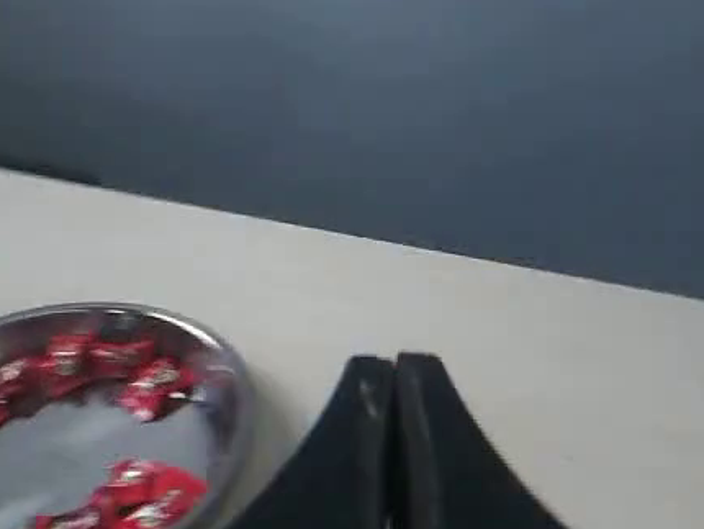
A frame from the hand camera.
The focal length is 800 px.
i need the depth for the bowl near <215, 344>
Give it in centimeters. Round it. 51
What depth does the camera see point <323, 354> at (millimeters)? 566
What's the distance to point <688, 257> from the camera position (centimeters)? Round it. 85
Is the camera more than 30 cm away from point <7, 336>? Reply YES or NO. YES
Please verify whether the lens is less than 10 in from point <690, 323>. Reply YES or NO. NO
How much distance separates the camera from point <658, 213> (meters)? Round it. 0.83
